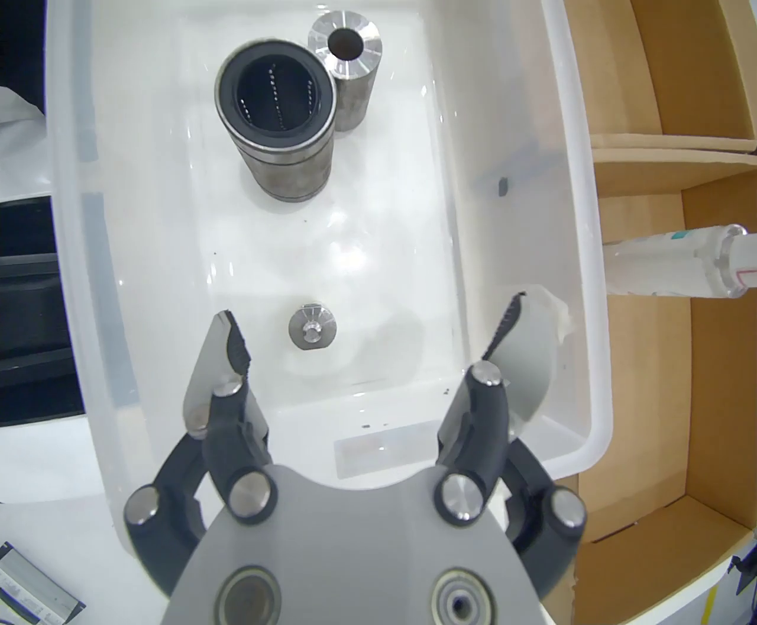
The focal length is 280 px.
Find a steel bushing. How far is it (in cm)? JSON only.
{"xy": [274, 92], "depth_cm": 13.5}
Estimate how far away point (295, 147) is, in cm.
11.9
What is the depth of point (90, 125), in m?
0.160
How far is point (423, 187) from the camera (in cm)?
20.0
